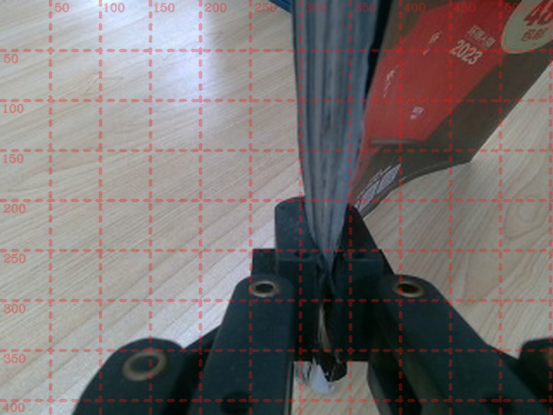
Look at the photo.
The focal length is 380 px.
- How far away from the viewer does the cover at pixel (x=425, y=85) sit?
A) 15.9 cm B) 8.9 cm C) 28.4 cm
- A
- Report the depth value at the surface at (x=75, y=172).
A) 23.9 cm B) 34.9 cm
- A
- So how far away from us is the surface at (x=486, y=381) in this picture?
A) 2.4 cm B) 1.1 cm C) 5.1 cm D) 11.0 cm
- C
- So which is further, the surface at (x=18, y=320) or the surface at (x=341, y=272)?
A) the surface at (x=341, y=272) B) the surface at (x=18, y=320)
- B
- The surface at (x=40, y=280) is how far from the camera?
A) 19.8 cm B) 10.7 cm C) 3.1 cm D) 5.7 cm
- A
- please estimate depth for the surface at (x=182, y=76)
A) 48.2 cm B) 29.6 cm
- B
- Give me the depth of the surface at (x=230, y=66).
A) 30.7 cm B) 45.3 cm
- A
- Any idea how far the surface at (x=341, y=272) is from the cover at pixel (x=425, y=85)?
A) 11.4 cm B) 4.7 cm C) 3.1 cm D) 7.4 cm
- A
